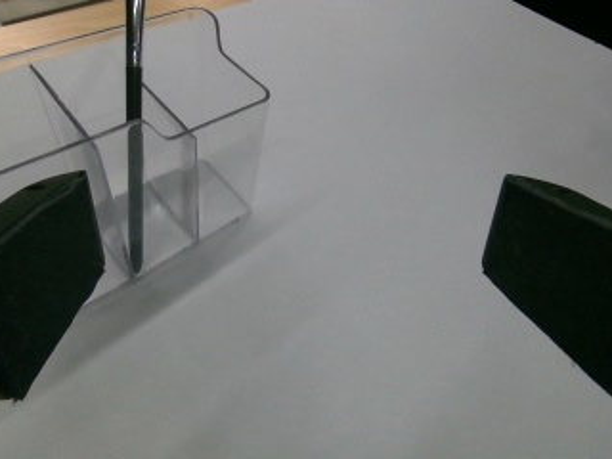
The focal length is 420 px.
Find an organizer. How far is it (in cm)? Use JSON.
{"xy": [20, 115], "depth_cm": 17.8}
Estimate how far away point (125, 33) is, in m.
0.184
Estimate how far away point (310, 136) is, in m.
0.311
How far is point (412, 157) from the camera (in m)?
0.309
